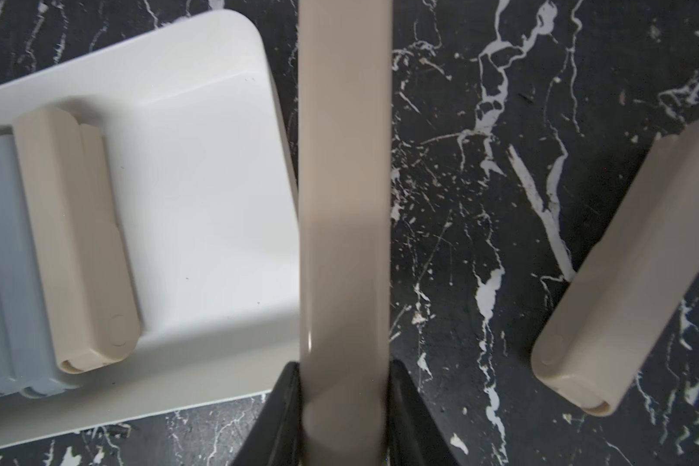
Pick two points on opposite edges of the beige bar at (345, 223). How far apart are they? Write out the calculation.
Real span ~ 2.4 cm
Edges: (299, 223), (389, 223)
Apparent span = 389 - 299 = 90 px
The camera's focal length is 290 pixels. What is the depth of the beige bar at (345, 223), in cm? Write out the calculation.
Distance from the camera = focal length * real span / apparent span = 290 * 2.4 / 90 = 7.7 cm
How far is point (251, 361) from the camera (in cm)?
17.2
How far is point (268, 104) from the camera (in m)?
0.194
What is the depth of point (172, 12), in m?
0.210
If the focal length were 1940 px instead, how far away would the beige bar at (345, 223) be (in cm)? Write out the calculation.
Distance from the camera = focal length * real span / apparent span = 1940 * 2.4 / 90 = 51.7 cm
